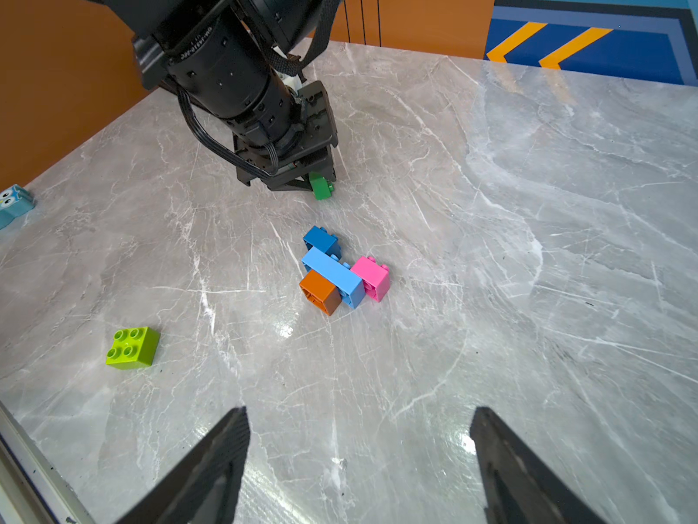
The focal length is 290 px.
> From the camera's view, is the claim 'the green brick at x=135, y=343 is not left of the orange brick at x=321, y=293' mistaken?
yes
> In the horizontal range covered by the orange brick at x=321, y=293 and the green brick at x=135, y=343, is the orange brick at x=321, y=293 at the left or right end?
right
